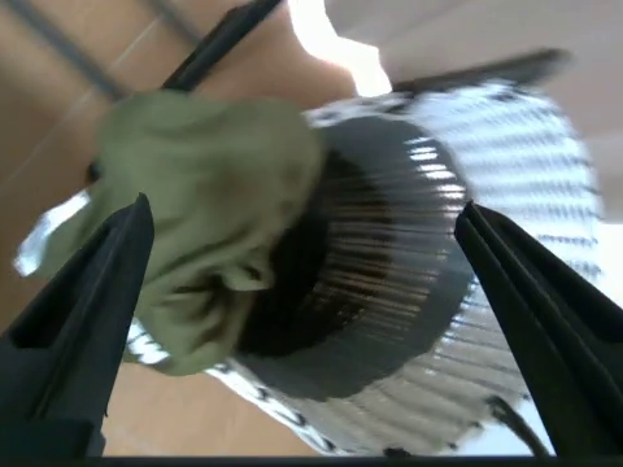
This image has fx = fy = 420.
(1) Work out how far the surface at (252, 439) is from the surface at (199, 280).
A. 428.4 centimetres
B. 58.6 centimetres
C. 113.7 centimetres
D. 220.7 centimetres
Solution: B.
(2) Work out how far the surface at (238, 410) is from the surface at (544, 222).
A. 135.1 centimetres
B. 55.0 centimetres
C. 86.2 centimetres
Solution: B.
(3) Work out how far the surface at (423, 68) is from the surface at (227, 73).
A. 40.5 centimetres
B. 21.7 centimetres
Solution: A.
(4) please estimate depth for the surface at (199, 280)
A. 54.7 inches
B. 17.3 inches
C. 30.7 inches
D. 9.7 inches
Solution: D.
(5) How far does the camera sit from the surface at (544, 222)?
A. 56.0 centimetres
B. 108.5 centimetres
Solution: A.
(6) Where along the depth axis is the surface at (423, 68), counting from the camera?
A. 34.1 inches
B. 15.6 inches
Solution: A.
